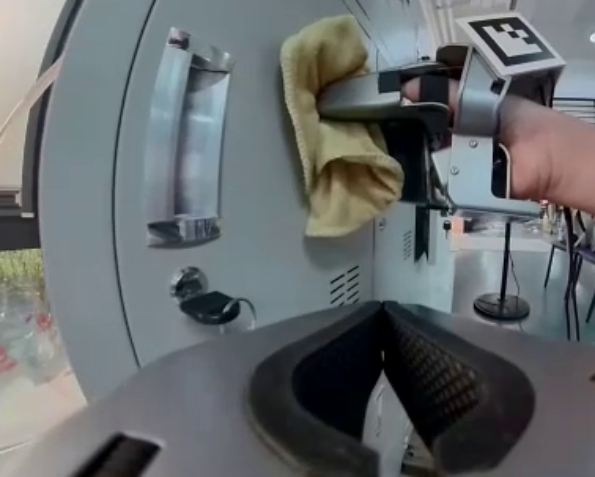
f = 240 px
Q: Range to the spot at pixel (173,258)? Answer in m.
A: 0.124 meters.
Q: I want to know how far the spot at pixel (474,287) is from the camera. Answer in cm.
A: 178.4 centimeters.
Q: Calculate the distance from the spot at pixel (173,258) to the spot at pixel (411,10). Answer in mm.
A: 780 millimeters.
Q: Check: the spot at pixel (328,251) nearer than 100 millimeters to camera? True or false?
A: False.
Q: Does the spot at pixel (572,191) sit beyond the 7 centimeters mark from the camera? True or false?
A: True.
